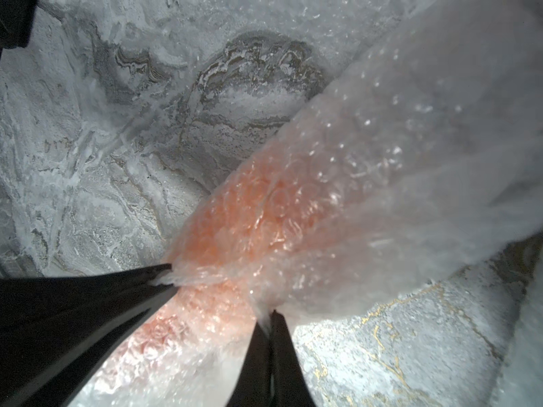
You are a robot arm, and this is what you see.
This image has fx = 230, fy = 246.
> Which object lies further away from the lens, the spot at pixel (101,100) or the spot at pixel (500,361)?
spot at pixel (101,100)
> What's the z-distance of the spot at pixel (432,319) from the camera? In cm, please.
14.3
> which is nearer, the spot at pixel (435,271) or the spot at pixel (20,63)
spot at pixel (435,271)
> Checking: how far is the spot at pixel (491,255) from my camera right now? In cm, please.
13.1
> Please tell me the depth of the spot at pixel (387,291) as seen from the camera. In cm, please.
15.0
